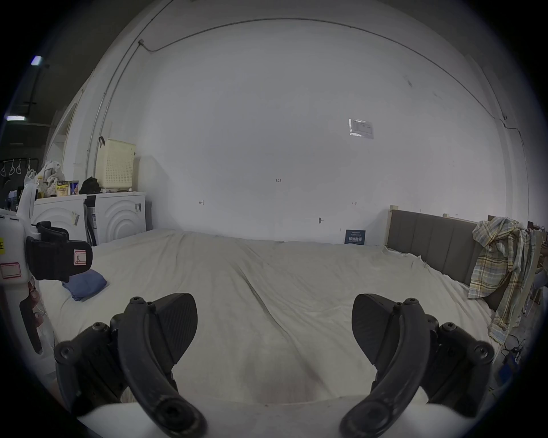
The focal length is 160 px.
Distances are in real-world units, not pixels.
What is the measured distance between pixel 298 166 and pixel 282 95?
64.4 cm

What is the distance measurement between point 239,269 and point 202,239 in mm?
536

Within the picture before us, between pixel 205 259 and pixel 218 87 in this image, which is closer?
pixel 205 259

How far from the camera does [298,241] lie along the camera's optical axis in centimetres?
120.5

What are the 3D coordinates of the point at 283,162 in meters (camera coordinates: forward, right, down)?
(1.186, 0.076, -0.433)

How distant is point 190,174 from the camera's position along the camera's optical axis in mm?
1262

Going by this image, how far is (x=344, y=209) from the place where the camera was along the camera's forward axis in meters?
1.19

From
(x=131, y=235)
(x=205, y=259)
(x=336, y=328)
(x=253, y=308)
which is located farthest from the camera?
(x=131, y=235)

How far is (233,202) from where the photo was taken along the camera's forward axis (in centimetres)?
125.6

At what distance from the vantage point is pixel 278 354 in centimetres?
27.3

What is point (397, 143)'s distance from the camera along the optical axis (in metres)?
1.07

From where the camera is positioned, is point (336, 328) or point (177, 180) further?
point (177, 180)

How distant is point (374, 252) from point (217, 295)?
94.9 cm

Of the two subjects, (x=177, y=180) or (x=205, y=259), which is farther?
(x=177, y=180)

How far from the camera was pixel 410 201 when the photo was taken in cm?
111.5

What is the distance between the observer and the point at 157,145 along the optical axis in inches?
49.49

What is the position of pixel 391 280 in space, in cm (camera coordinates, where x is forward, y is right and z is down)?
(54.9, 50.8, 26.6)

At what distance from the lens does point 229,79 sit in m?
1.11

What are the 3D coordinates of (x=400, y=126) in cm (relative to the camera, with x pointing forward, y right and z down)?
(103.7, 117.1, -86.1)

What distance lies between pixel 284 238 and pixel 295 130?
2.814 feet

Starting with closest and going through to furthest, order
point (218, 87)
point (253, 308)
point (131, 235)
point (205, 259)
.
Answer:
1. point (253, 308)
2. point (205, 259)
3. point (131, 235)
4. point (218, 87)

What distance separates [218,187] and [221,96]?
0.86 metres

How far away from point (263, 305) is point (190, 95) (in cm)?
182.6
